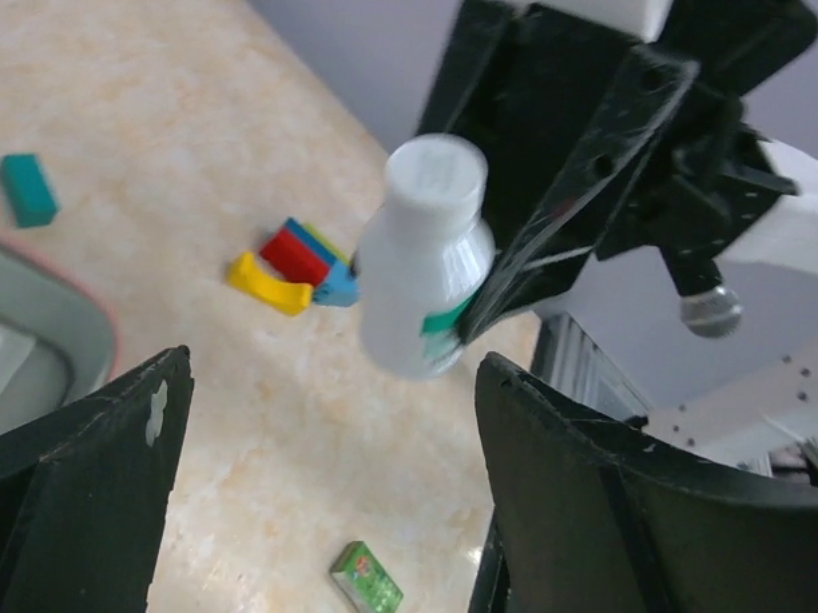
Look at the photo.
To reach the red block @ (284, 253), the hand has to go left.
Relative to the camera, the white bottle sits at a depth of 17.8 centimetres.
Measured along the approach axis, the fingertips are short of the red block @ (284, 253) by 30.7 centimetres.
Measured sideways from the fingers, the position of the white bottle is 3.0 centimetres to the right.
The distance from the fingertips to the teal block @ (28, 191) is 36.3 centimetres.
Relative to the end effector, the yellow block @ (284, 295) falls on the left.
